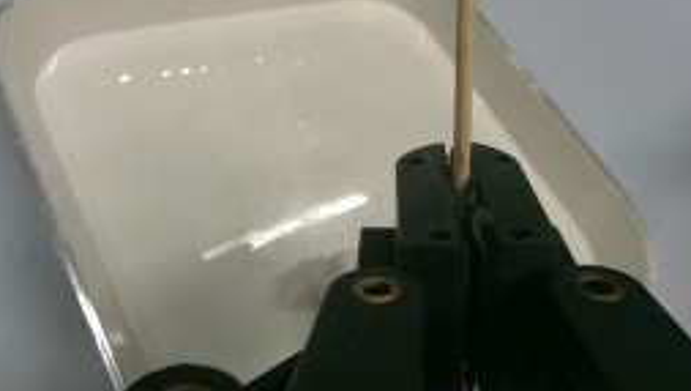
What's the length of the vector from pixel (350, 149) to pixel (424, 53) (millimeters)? Straight-line distance, pixel (350, 149) to pixel (424, 53): 57 mm.
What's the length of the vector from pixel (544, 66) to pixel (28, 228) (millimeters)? Straight-line distance, pixel (544, 66) to pixel (28, 228): 189 mm.
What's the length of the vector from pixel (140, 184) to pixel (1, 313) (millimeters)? Straight-line distance, pixel (140, 184) to pixel (1, 313): 41 mm.
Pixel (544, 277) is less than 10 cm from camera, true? yes
